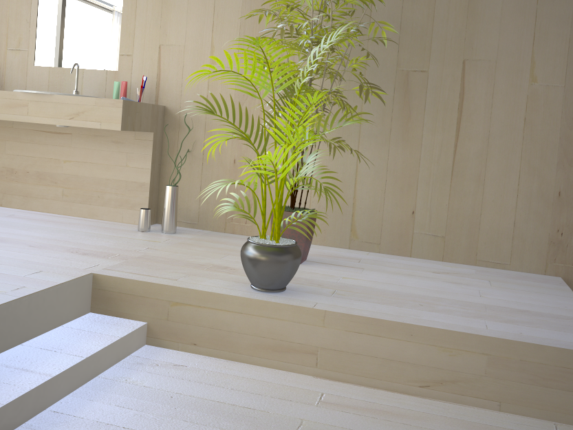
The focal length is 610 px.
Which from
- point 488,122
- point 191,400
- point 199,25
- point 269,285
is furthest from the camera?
point 199,25

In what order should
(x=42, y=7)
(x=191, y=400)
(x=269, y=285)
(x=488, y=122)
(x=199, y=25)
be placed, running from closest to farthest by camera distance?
(x=191, y=400)
(x=269, y=285)
(x=488, y=122)
(x=199, y=25)
(x=42, y=7)

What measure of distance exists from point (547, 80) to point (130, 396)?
8.76ft

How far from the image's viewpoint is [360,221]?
12.0ft

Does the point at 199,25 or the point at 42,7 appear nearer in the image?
the point at 199,25

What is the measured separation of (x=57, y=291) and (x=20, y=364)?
0.39 meters

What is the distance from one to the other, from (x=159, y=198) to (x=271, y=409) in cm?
219

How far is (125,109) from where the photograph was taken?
3446 millimetres

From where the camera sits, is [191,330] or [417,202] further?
[417,202]

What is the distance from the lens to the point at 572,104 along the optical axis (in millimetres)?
3291

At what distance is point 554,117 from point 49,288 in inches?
106

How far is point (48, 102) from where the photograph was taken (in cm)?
353

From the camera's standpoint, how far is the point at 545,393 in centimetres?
219

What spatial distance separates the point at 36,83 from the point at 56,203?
2.82 feet

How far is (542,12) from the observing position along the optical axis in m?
3.28

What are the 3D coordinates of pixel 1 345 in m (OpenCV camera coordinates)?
(-0.98, 0.45, 2.12)

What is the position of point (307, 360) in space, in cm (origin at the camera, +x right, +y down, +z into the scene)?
(8, 56, 241)

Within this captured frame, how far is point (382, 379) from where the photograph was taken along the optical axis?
234cm

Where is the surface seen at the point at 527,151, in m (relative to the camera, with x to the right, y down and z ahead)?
(1.34, -0.35, 3.38)

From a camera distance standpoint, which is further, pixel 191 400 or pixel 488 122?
pixel 488 122

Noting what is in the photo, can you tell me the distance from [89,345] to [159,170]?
185 cm

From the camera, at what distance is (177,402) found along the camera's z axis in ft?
6.84

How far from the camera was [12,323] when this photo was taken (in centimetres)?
216
